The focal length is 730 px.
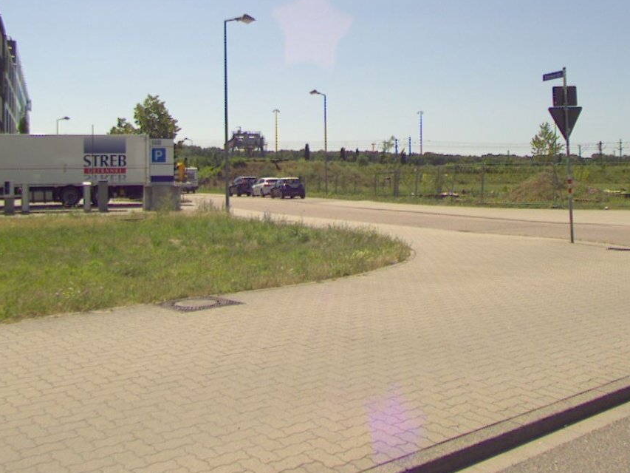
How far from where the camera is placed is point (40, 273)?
988cm

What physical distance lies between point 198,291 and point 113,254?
5.20m

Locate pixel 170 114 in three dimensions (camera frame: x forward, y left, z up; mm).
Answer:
(41806, 8397, 6805)

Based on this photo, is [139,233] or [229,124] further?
[229,124]

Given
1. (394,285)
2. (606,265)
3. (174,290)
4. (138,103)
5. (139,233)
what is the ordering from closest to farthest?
1. (174,290)
2. (394,285)
3. (606,265)
4. (139,233)
5. (138,103)

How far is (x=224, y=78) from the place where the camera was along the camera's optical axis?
88.7 ft

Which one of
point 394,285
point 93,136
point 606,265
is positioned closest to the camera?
point 394,285

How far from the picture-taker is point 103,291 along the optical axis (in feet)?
27.0

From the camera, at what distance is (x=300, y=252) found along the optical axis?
511 inches

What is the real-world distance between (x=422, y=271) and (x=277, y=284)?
8.20ft

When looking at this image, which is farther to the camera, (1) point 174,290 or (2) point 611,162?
(2) point 611,162

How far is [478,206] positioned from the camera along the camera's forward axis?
33833 mm

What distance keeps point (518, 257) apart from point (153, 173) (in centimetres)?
2111

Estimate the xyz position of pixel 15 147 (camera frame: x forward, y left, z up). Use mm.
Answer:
(32808, 13642, 3902)

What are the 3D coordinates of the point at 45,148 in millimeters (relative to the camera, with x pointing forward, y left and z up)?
(33199, 12397, 3916)

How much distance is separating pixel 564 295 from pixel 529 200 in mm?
26494

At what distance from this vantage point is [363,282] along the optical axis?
9.33m

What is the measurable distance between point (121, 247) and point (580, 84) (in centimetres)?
1070

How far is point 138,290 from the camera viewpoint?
318 inches

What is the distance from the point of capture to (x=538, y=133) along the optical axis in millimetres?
62453

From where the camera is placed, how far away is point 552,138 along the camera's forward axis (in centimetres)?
6255

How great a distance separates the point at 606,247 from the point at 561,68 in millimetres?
4163
